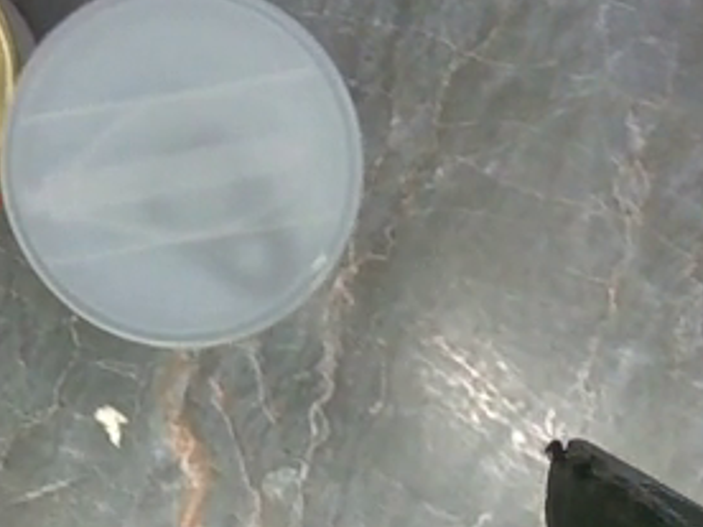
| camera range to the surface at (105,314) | 18.8 centimetres |
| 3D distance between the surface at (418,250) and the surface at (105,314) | 9.9 centimetres |
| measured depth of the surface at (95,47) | 18.3 centimetres |
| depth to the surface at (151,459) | 25.9 centimetres |
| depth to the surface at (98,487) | 25.8 centimetres |
